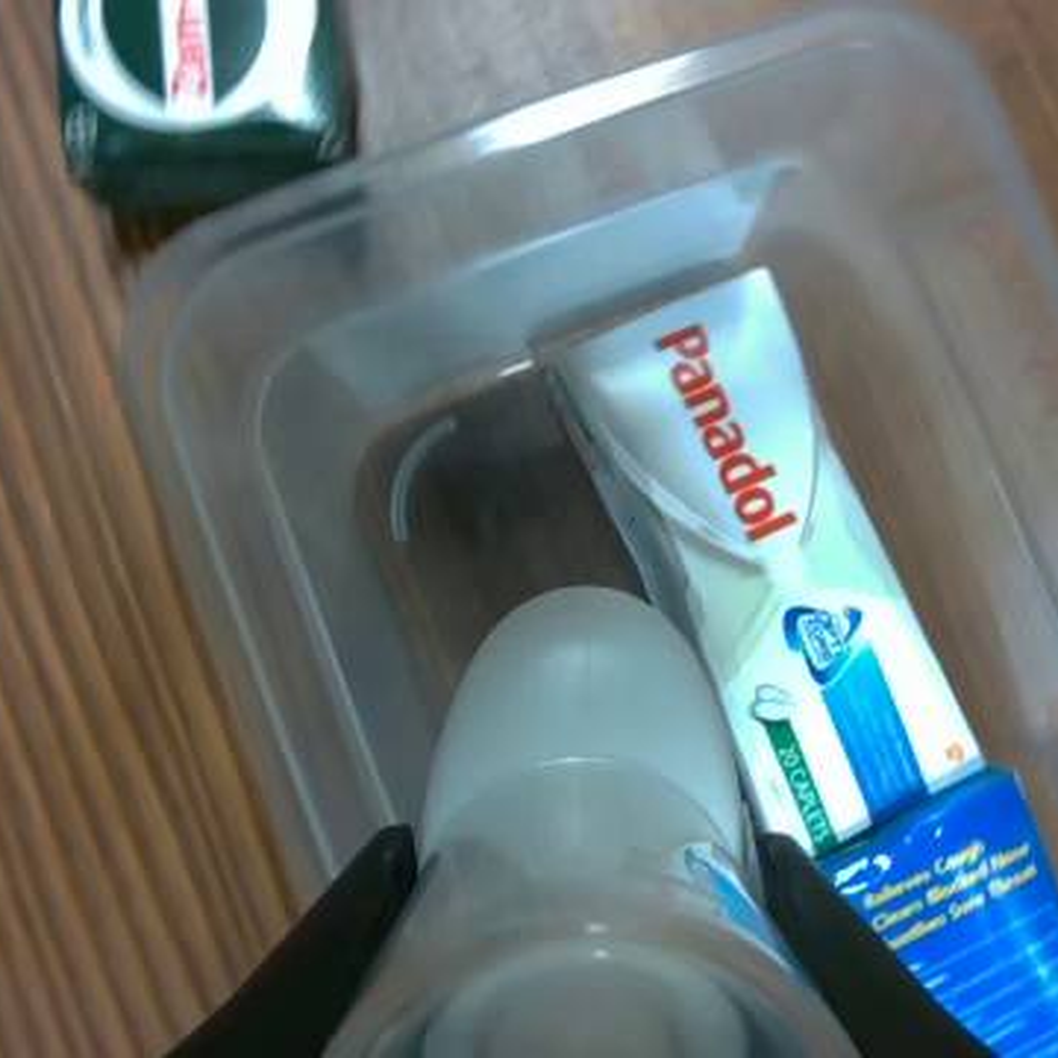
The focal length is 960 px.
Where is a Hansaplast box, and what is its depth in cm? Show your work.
Position in the image: (207, 89)
Edge pixels: (60, 104), (348, 104)
Span in the image = 348 - 60 = 288 px
Physical span ~ 6.2 cm
Distance from the camera = focal length * physical span / span in the image = 960 * 6.2 / 288 = 20.7 cm
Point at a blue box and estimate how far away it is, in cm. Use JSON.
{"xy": [944, 880], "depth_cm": 19.7}
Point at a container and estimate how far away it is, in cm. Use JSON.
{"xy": [351, 454], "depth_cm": 23.1}
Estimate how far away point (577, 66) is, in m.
0.242
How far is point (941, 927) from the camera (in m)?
0.196
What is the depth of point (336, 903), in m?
0.074
